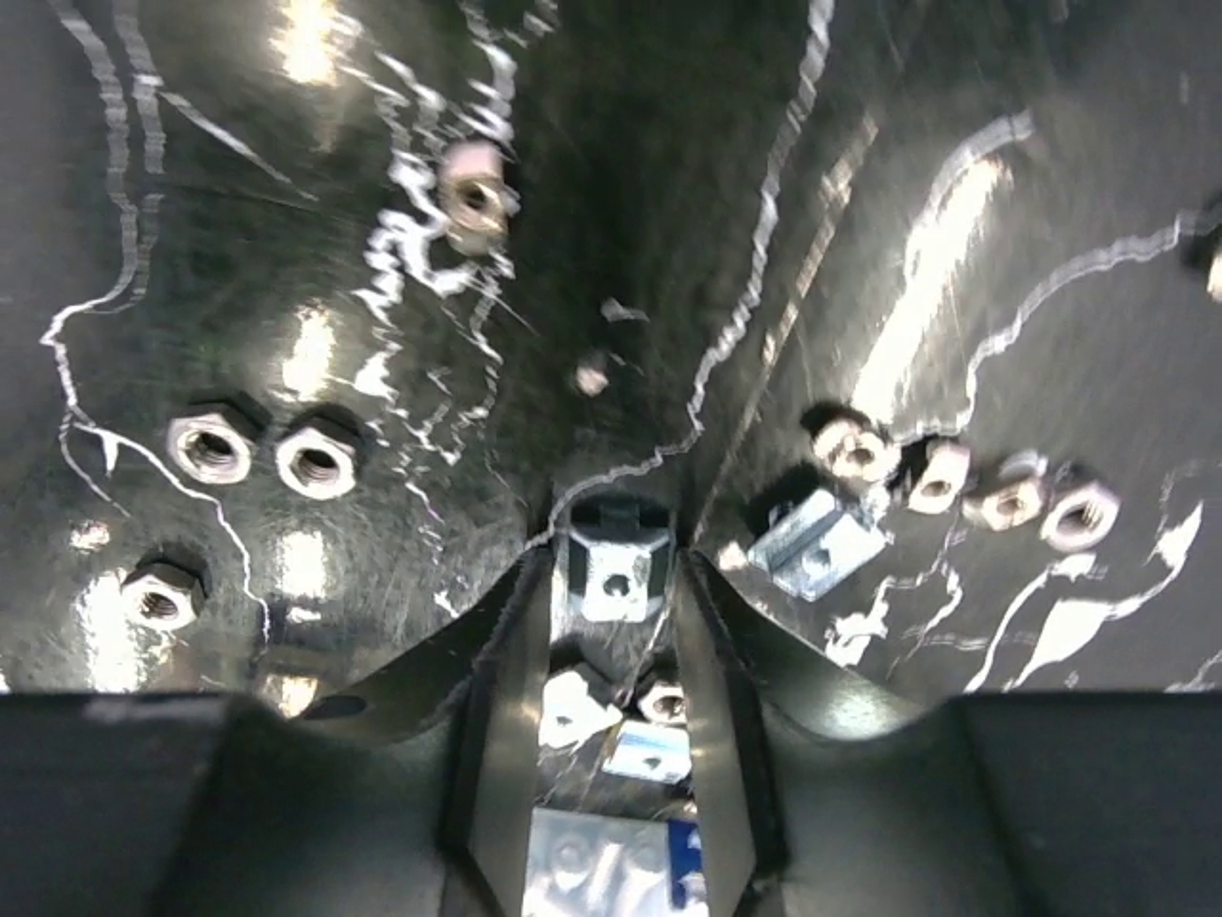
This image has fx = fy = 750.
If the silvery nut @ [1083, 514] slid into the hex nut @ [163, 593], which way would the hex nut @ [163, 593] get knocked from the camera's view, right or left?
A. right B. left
B
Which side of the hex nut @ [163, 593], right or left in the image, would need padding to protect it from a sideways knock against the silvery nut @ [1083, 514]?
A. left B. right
B
